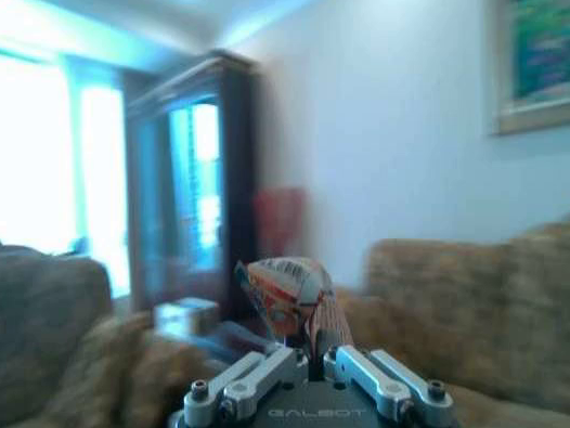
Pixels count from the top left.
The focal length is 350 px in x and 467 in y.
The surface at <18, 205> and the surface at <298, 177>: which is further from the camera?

the surface at <18, 205>

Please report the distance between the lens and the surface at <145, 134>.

3.74 meters

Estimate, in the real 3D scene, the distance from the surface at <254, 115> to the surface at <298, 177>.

0.62 meters

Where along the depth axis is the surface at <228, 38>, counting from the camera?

3.45 meters

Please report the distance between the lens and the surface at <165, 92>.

3.32 meters

